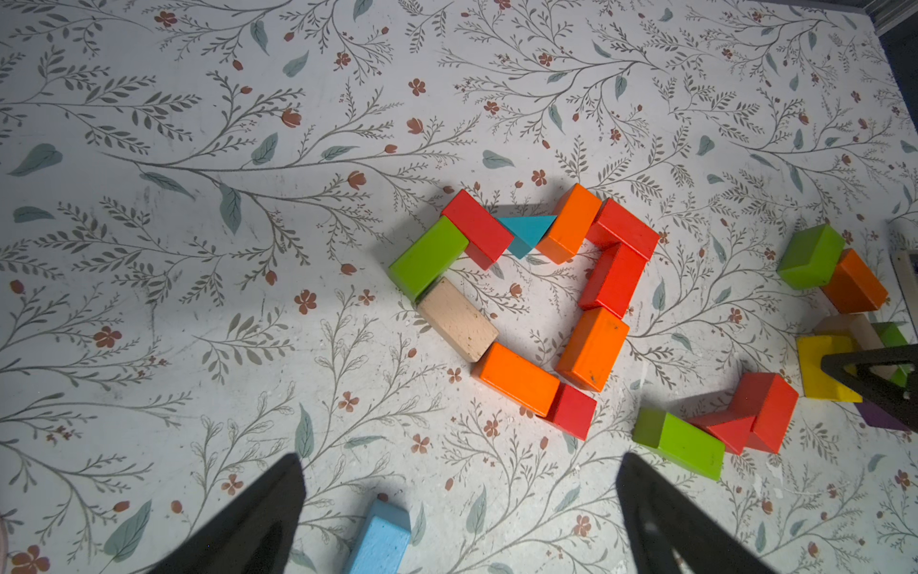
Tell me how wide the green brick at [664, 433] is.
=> 3 centimeters.
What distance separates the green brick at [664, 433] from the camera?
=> 26 centimeters.
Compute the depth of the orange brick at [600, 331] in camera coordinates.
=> 26 centimeters.
